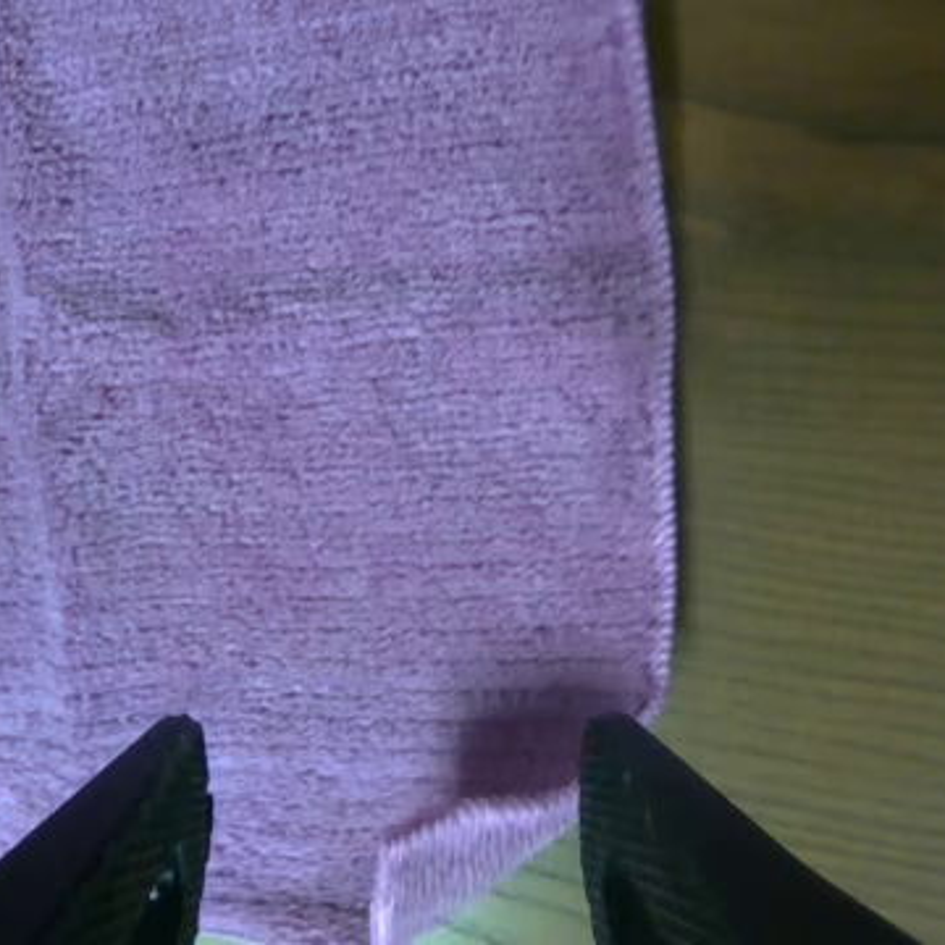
Up/down to aim the jaws at the violet cloth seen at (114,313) (camera frame) = up
the violet cloth left-right relation to gripper = left
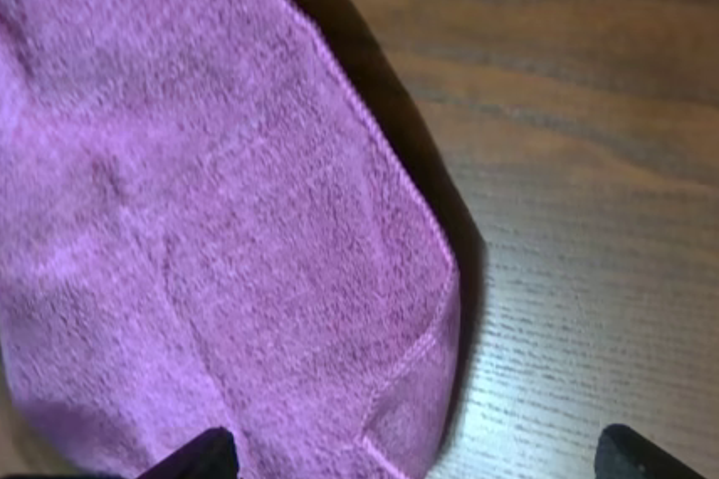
the pinkish-purple microfibre cloth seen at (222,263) left-right relation to gripper = left
